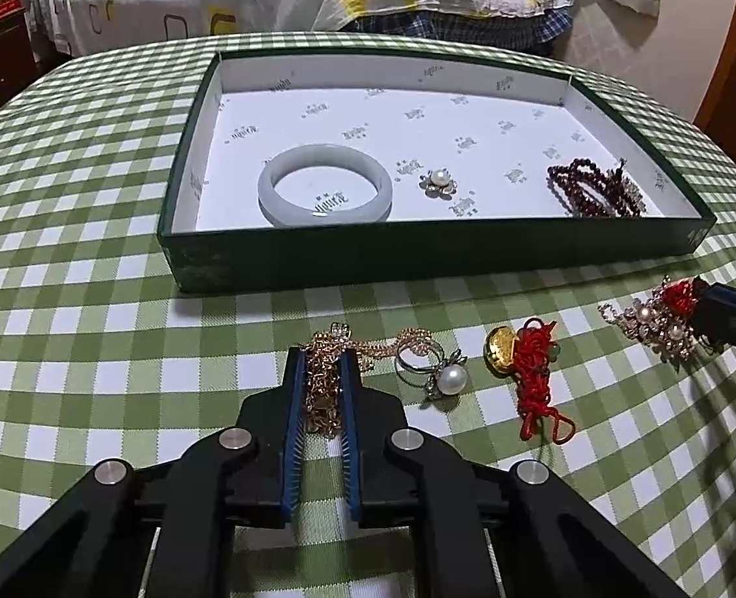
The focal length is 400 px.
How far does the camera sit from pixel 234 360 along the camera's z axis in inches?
5.71

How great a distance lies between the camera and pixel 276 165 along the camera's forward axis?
0.674 ft

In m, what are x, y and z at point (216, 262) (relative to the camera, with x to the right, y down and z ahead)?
(-0.058, -0.014, 0.146)

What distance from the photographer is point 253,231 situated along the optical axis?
13.7cm

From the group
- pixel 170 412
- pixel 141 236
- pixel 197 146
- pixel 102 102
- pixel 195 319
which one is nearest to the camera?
pixel 170 412

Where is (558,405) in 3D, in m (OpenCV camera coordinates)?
(0.079, 0.045, 0.149)

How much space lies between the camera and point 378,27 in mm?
550

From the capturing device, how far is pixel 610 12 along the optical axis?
1142 mm

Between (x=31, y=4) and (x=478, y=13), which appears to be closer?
(x=478, y=13)

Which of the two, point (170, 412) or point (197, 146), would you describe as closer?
point (170, 412)

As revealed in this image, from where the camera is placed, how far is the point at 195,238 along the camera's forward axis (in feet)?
0.441

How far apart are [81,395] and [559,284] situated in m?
0.223

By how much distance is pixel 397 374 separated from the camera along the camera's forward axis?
0.151 metres

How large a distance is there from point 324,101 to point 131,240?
0.596 ft

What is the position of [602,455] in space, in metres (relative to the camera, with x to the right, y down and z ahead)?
(0.097, 0.065, 0.136)

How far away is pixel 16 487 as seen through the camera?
3.68 inches

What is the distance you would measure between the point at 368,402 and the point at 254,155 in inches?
7.25

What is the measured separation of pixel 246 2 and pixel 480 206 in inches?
23.02

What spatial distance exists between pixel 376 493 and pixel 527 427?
0.093 meters

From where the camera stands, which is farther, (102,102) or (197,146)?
(102,102)

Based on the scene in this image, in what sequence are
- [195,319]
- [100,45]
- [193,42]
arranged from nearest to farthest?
[195,319]
[193,42]
[100,45]

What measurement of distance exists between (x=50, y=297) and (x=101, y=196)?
0.075 m

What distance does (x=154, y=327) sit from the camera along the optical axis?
5.81 inches
